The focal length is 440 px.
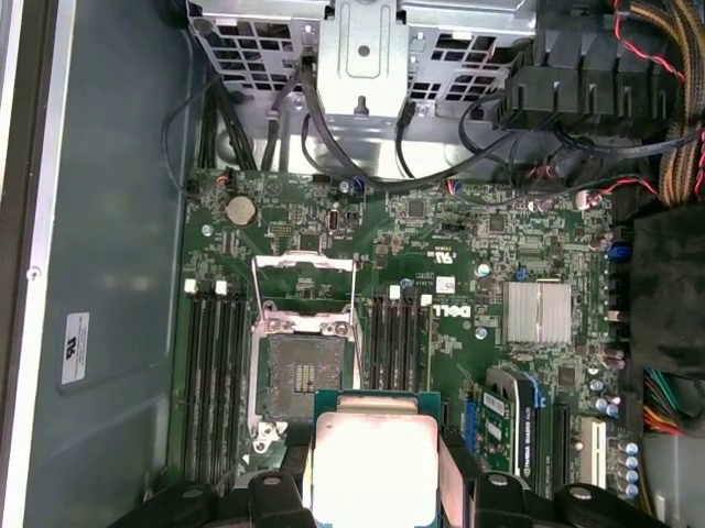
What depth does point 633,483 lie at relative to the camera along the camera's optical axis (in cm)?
29.6

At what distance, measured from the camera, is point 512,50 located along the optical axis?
0.253 m

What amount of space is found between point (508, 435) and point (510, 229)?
14.4 cm

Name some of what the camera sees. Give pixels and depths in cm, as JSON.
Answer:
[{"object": "open dark socket", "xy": [300, 374], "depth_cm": 29.7}, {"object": "silver heatsink", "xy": [537, 310], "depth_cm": 29.7}, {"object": "cpu", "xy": [375, 461], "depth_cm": 14.8}]

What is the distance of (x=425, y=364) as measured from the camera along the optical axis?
0.301 m

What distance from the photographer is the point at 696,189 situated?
0.244m

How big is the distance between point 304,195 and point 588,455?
26.1 centimetres

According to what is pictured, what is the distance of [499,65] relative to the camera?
27.2cm

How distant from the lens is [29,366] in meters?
0.150

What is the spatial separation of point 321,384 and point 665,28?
0.957 ft

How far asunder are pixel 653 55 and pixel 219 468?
364 mm

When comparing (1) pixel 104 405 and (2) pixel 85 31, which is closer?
(2) pixel 85 31

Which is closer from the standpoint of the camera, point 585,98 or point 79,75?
point 79,75

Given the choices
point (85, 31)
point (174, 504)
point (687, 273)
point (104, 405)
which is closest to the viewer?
point (174, 504)

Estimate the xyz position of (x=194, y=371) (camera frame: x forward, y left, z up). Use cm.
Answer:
(29.4, 10.5, -6.9)

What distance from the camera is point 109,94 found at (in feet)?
0.654

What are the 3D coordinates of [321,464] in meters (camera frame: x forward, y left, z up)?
(0.148, 0.010, -0.067)

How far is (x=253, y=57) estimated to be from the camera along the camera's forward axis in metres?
0.278
